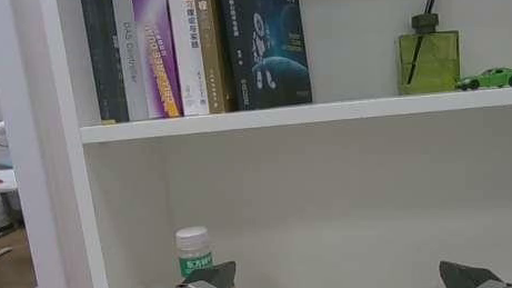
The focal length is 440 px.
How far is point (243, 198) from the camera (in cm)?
73.9
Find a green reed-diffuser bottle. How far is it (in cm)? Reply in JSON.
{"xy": [429, 52], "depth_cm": 66.2}
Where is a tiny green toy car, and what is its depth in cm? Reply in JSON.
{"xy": [500, 77], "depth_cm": 52.4}
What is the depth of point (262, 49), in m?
0.56
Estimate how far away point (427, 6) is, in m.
0.66
